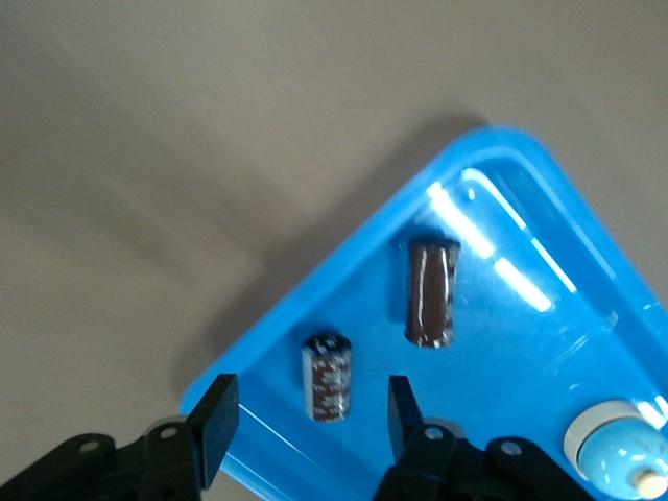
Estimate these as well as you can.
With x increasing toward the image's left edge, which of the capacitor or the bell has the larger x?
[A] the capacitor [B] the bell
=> A
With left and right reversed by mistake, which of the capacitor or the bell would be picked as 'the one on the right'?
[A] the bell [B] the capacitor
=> B
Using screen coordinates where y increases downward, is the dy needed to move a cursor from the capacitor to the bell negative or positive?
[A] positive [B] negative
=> A
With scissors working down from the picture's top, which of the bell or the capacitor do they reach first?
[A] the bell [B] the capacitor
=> B
